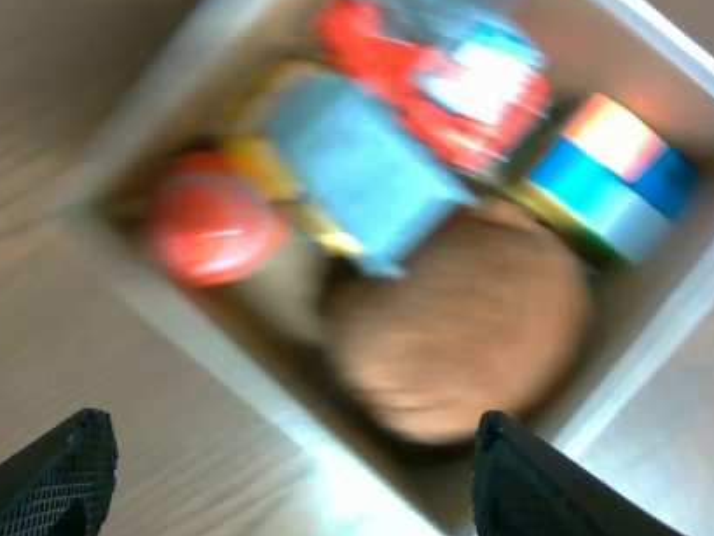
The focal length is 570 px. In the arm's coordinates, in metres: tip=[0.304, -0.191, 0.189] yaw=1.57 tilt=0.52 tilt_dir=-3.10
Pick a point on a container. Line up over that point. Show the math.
Container: at (622, 54)
Going straight down, the gripper lands at: (290, 328)
Offset right in the picture ≈ 0.135 m
Offset up in the picture ≈ 0.118 m
Picture right, in the arm's axes = (cos(yaw), sin(yaw)) = (cos(1.57), sin(1.57)) = (0.001, 1.000)
Picture up, in the arm's axes = (-sin(yaw), cos(yaw)) = (-1.000, 0.001)
Move = offset right · picture right + offset up · picture up = 0.135 · (0.001, 1.000) + 0.118 · (-1.000, 0.001) = (-0.118, 0.135) m
Goal = tip + move = (0.304, -0.191) + (-0.118, 0.135) = (0.186, -0.056) m
Length of the move = √((-0.118)² + 0.135²) = 0.179 m
Already lined up (within 0.02 m)? 0.179 ≥ 0.02, so no
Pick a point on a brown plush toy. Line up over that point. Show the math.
Brown plush toy: at (456, 336)
Going straight down, the gripper lands at: (290, 328)
Offset right in the picture ≈ 0.066 m
Offset up in the picture ≈ 0.004 m
Picture right, in the arm's axes = (cos(yaw), sin(yaw)) = (cos(1.57), sin(1.57)) = (0.001, 1.000)
Picture up, in the arm's axes = (-sin(yaw), cos(yaw)) = (-1.000, 0.001)
Move = offset right · picture right + offset up · picture up = 0.066 · (0.001, 1.000) + 0.004 · (-1.000, 0.001) = (-0.004, 0.066) m
Goal = tip + move = (0.304, -0.191) + (-0.004, 0.066) = (0.300, -0.125) m
Length of the move = √((-0.004)² + 0.066²) = 0.066 m
Already lined up (within 0.02 m)? 0.066 ≥ 0.02, so no
